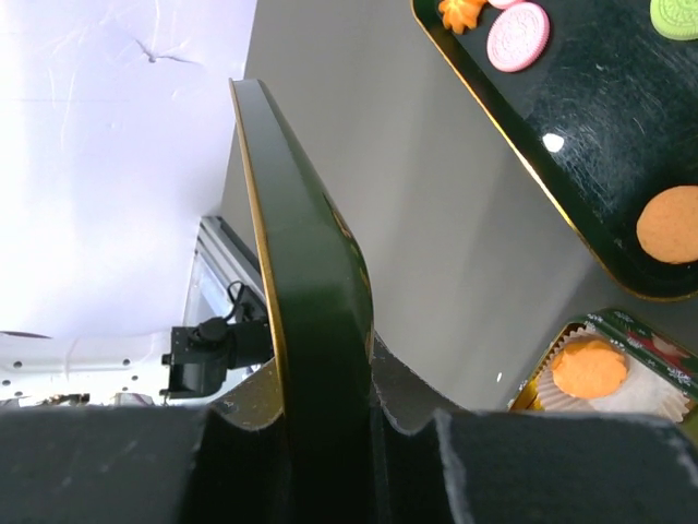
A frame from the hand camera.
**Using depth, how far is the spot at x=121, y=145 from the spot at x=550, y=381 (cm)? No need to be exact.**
68 cm

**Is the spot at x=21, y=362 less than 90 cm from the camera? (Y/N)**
Y

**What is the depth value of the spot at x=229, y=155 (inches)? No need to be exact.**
29 in

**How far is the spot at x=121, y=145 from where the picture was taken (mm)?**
665 mm

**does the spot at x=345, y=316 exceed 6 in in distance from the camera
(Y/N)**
N

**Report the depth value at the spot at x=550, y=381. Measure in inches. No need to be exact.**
11 in

